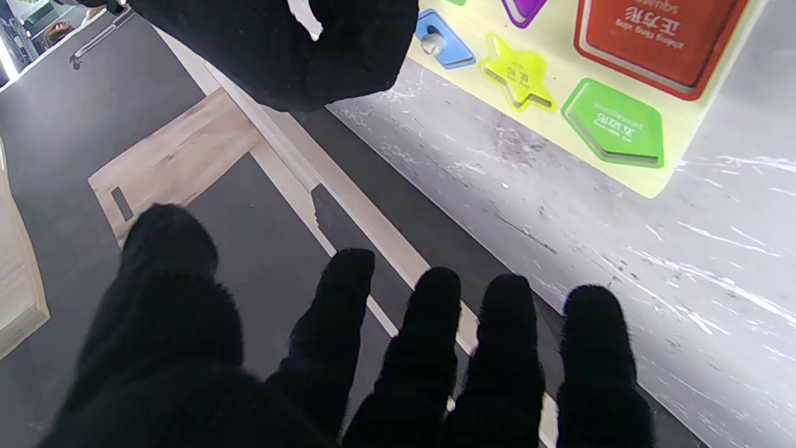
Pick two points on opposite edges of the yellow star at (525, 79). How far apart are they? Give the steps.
True size ≈ 5.2 cm
Edges: (486, 35), (554, 111)
Apparent size = √((554 - 486)² + (111 - 35)²) = 102 px
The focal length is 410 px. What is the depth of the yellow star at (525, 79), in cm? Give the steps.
Depth = focal length × true size / apparent size = 410 × 5.2 / 102 = 20.9 cm
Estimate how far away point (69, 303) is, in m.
0.71
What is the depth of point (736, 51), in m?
0.12
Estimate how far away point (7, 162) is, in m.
0.88
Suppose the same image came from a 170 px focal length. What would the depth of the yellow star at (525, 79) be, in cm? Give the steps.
Depth = focal length × true size / apparent size = 170 × 5.2 / 102 = 8.7 cm
